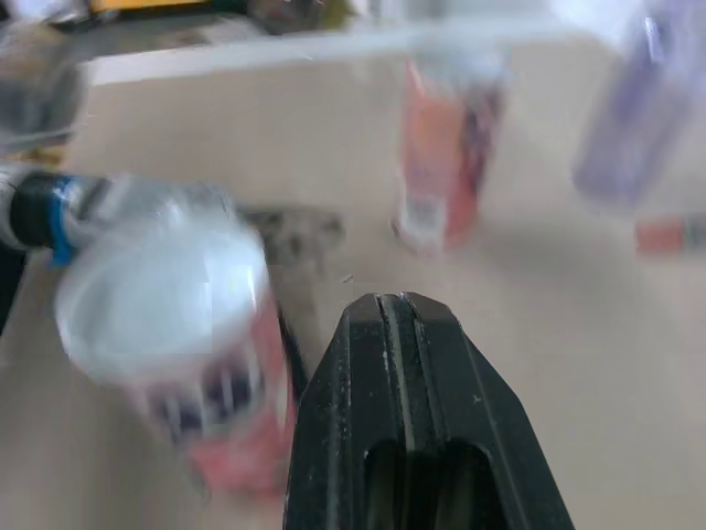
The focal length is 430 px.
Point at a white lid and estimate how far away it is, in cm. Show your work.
Location: (143, 300)
Edge pixels: (56, 320), (265, 265)
Size in the image = sqrt((265 - 56)^2 + (320 - 265)^2) = 216 px
Actual size: about 6.7 cm
Distance from the camera = focal length * actual size / size in the image = 430 * 6.7 / 216 = 13.3 cm
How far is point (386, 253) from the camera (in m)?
0.359
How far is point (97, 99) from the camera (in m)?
0.555
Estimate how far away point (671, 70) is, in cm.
31.8
